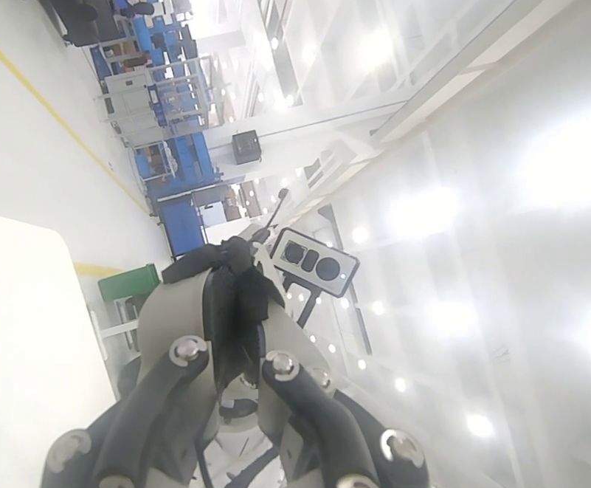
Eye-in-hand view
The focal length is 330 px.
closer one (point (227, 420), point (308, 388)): Point (308, 388)
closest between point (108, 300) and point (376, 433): Point (376, 433)
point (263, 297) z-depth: 116 mm
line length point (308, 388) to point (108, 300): 2757 mm
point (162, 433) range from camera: 69 mm
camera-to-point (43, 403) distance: 452 mm
